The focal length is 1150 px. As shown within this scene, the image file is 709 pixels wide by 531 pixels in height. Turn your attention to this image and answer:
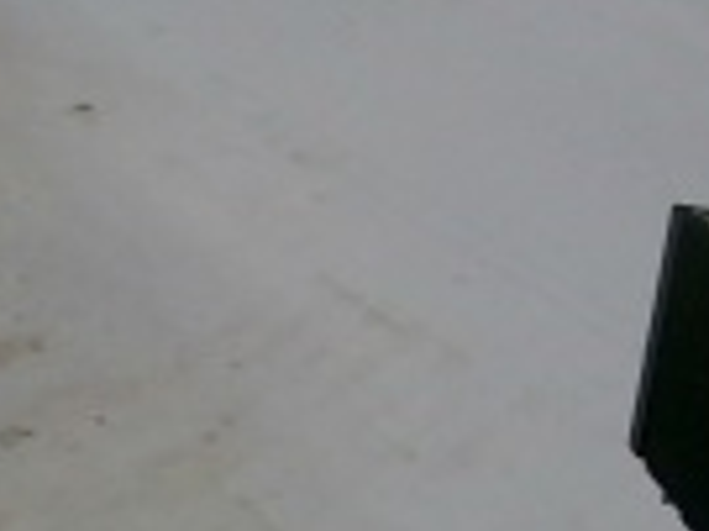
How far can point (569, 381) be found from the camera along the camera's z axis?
0.963 feet

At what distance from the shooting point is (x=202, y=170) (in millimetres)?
350

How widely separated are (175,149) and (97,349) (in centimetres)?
9.3

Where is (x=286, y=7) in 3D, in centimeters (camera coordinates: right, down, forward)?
(-2.7, -9.6, 43.7)

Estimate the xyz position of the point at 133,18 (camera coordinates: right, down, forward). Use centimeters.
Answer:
(-8.3, -9.2, 42.3)

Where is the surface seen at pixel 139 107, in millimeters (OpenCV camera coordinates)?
(-72, -52, 376)

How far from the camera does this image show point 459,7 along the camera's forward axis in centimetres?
44.5

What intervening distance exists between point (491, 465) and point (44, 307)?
121mm

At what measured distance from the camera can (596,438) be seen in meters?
0.280

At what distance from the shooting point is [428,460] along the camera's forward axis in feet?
0.882

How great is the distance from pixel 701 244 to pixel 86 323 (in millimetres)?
209

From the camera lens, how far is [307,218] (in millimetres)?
336

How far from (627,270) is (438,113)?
88 millimetres

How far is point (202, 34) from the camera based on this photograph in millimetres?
417

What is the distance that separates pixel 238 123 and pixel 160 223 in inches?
2.31

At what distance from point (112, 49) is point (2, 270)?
12.6 cm

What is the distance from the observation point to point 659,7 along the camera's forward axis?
0.454 meters

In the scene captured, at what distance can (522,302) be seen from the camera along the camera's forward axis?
316mm
